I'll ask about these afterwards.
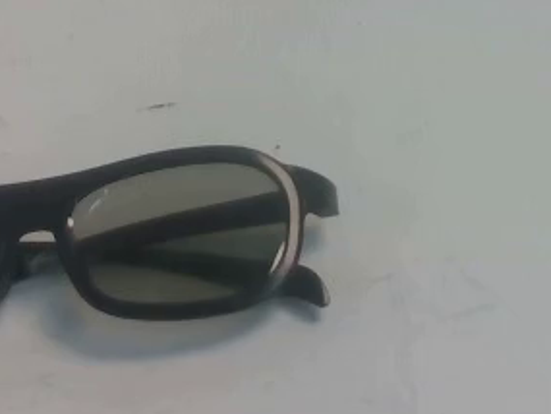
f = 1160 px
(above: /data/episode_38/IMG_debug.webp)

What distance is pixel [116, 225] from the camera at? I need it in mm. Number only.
308
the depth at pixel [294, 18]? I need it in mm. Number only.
398
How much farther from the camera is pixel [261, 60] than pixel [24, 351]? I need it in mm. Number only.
81
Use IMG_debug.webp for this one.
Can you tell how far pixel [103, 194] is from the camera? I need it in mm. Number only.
313
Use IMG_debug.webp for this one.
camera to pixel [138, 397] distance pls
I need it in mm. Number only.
286
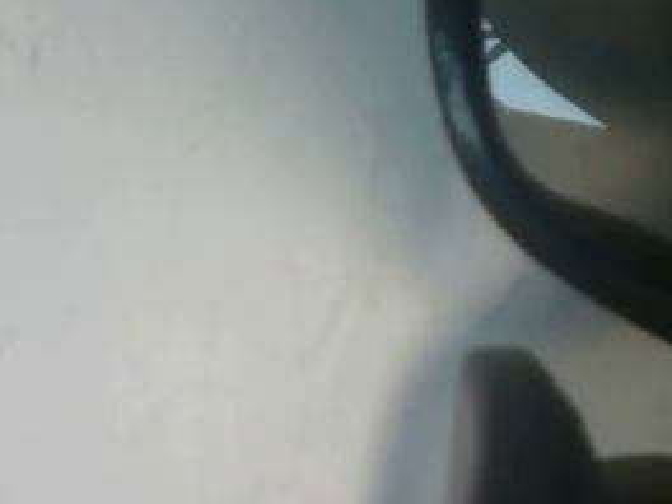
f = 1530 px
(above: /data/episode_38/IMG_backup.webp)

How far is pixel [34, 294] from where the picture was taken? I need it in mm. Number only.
134
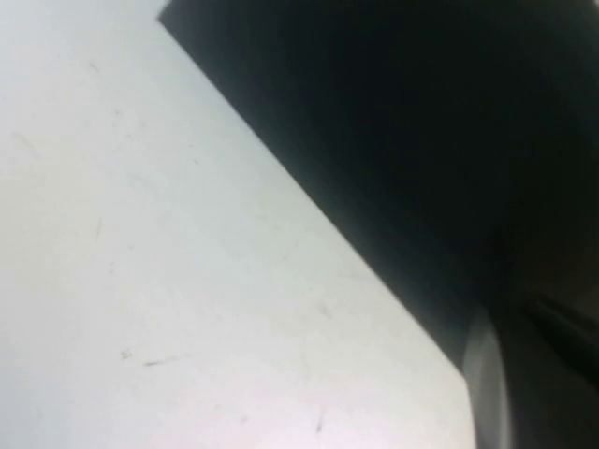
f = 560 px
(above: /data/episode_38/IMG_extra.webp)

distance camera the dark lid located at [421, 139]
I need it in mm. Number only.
156
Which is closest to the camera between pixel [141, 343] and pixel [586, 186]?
pixel [586, 186]
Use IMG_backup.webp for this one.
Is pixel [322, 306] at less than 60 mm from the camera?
No
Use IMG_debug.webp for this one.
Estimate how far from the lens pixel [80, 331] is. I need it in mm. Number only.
307
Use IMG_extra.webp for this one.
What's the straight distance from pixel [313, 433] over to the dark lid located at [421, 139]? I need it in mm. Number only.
111
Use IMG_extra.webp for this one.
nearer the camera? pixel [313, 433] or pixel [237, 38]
pixel [237, 38]
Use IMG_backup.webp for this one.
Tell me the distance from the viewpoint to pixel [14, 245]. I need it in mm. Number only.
132
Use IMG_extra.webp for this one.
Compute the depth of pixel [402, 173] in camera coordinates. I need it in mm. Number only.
161
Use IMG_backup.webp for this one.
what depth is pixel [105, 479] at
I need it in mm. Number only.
143
